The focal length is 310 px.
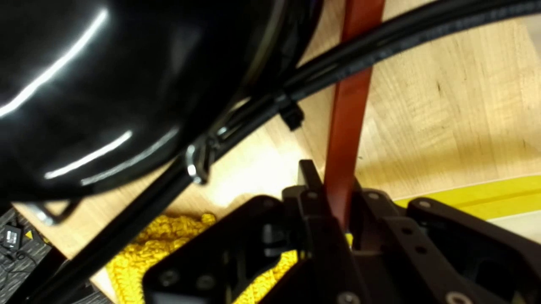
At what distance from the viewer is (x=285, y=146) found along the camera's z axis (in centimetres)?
25.6

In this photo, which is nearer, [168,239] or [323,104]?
[323,104]

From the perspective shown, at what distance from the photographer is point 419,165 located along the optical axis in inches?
10.33

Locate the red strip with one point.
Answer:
[348, 114]

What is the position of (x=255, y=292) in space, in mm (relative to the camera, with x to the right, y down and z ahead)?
(-14, 129, 285)

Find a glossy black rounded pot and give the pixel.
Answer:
[147,85]

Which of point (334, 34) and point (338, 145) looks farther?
point (334, 34)

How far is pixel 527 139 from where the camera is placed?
25.2 centimetres

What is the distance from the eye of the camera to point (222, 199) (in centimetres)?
27.8

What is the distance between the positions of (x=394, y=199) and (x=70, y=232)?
29.7cm

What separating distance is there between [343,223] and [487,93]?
0.179 m

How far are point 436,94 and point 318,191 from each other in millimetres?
160

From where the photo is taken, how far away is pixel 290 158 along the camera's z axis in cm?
26.1

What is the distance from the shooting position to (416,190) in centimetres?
27.3

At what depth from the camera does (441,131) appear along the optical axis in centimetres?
24.9

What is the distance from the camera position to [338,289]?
0.072 m

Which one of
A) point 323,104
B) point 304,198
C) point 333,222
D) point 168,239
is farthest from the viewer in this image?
point 168,239

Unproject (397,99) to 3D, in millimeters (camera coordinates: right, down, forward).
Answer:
(97, -40, 239)

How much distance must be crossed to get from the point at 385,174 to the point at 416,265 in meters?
0.195
